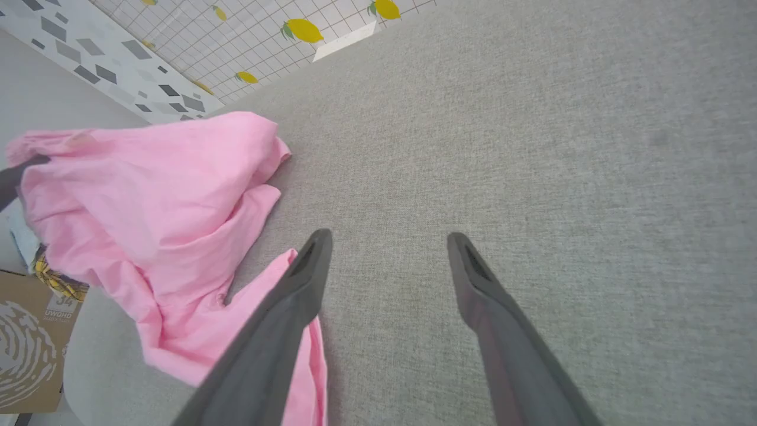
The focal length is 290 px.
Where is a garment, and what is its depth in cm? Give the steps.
Location: (148, 199)
Endpoints: (146, 128), (169, 373)
Size in pixels = sqrt((169 - 146)^2 + (373 - 128)^2) = 246 px
Physical size ≈ 19.3 cm
Depth = focal length * physical size / size in pixels = 290 * 19.3 / 246 = 22.8 cm
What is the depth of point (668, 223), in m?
0.116
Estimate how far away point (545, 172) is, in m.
0.151
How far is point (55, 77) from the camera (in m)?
1.115
